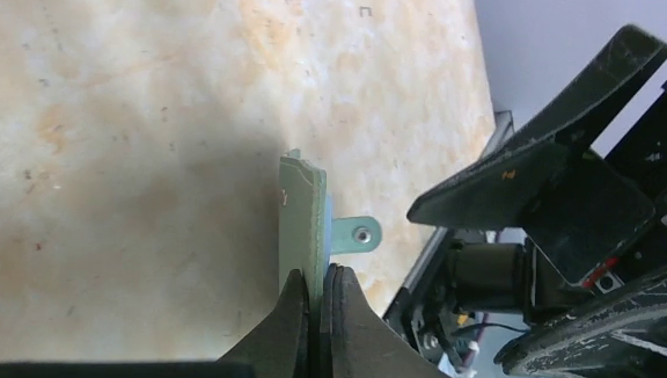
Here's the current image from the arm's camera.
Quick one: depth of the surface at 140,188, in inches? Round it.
8in
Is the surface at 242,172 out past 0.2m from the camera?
yes
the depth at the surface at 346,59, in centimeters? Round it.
34cm
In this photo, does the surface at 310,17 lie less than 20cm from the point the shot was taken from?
no
